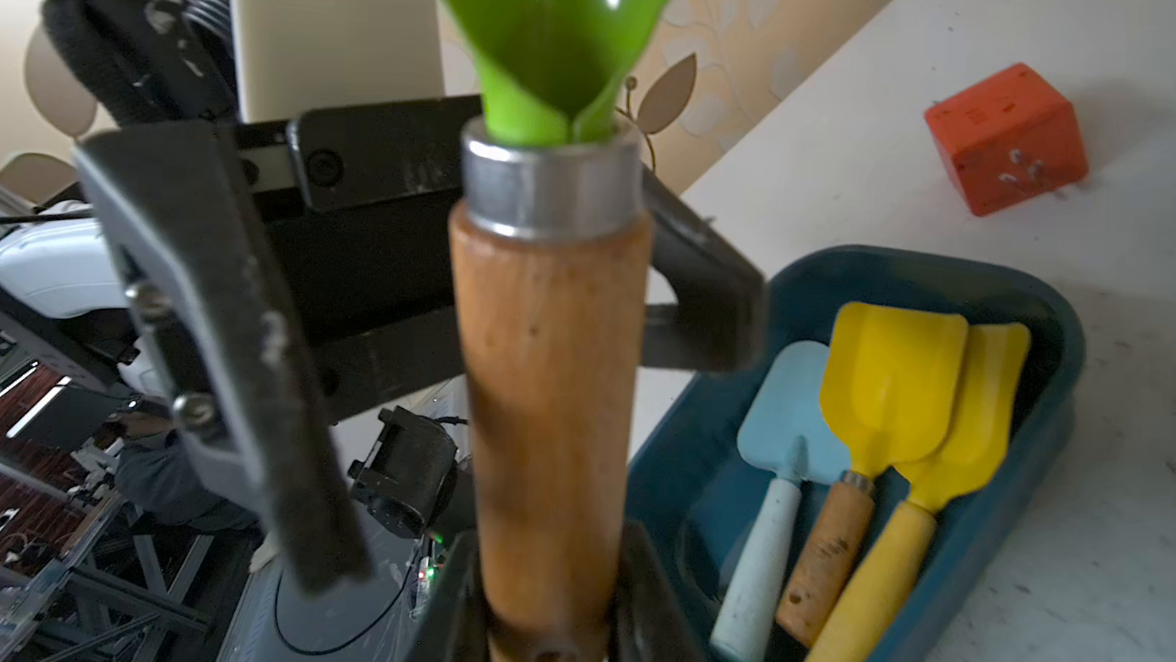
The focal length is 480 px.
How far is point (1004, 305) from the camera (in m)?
0.248
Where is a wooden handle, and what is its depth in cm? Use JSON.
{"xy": [842, 523], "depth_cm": 25.4}
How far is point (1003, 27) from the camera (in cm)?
41.4
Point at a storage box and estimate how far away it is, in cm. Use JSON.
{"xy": [694, 497], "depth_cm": 34.0}
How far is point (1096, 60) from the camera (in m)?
0.339
